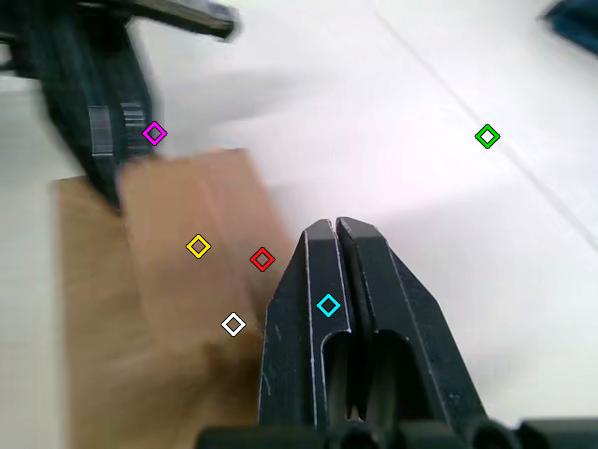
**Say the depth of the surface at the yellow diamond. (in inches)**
3.8 in

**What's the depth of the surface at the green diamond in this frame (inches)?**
9.9 in

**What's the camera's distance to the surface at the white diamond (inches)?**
3.2 in

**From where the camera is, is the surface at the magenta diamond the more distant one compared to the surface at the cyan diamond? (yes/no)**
yes

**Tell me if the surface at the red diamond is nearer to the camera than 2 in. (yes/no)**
no

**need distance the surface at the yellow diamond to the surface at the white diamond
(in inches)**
1.0 in

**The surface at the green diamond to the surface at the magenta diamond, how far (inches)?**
8.8 in

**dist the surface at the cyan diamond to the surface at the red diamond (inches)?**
1.5 in

